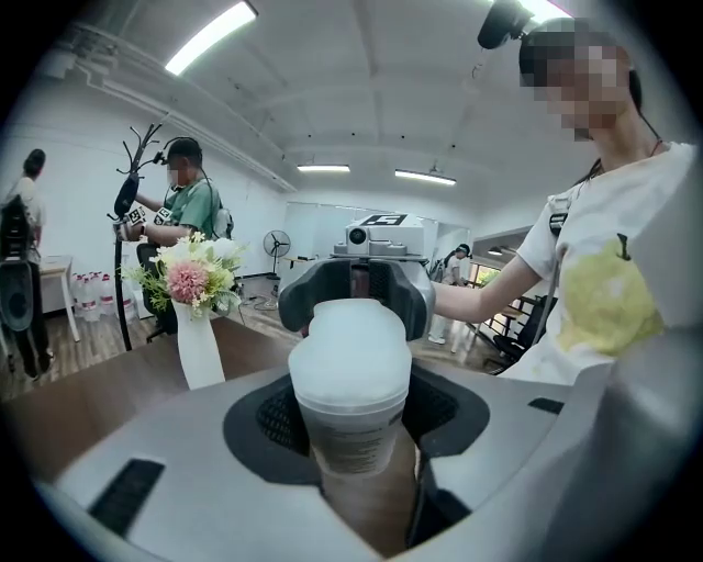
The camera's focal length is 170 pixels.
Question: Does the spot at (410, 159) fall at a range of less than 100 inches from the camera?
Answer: no

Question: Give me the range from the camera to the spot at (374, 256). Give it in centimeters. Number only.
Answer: 15.7

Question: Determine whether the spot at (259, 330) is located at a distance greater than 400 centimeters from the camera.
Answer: no

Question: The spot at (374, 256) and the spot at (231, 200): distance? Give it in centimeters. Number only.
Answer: 399.5

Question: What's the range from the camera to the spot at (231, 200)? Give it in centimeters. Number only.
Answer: 279.5

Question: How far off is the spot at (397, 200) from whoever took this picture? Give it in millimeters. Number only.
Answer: 3925

